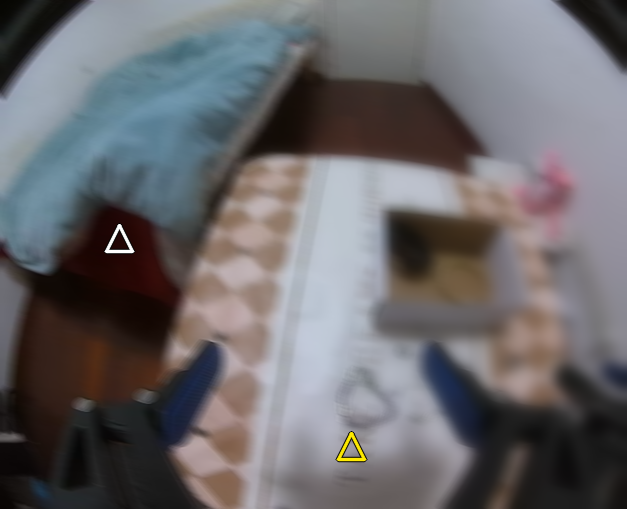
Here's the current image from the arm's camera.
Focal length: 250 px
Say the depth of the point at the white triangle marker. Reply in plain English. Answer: Maybe 415 millimeters.
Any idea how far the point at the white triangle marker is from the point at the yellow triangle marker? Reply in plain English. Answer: 545 millimeters
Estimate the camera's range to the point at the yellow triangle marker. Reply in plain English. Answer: It's roughly 201 millimeters from the lens.
